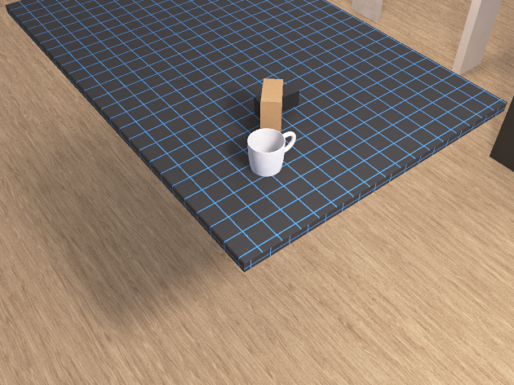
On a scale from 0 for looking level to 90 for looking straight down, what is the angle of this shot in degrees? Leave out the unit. 46
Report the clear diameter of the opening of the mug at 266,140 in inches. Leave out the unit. 3.0
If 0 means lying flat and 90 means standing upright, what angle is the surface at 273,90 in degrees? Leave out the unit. 0
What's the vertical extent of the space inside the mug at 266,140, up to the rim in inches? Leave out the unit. 2.7
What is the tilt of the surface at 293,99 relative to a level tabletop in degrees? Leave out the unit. 90
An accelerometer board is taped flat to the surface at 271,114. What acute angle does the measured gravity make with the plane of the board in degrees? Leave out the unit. 0
